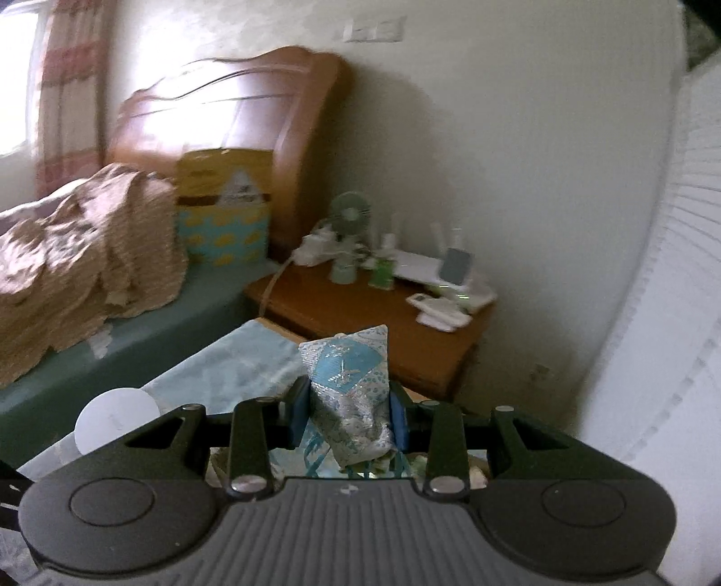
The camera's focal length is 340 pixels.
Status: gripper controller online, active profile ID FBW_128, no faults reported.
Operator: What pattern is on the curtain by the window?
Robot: Red and pale horizontal bands
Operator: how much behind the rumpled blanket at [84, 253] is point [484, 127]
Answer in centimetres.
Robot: 9.1 centimeters
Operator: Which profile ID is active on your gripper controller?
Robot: The active profile ID is FBW_128.
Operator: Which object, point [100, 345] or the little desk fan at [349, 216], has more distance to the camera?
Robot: the little desk fan at [349, 216]
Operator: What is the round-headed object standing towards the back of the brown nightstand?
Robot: It is a small desk fan.
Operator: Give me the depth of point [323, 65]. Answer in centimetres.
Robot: 70.3 centimeters
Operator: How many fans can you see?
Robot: There is one fan.
